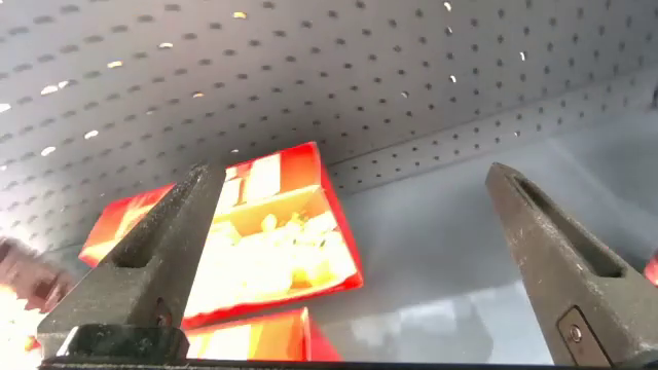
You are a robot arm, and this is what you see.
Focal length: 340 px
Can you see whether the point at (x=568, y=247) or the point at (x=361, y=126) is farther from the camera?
the point at (x=361, y=126)
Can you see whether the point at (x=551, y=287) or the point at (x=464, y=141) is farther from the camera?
the point at (x=464, y=141)
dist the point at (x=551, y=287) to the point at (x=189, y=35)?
0.298 m
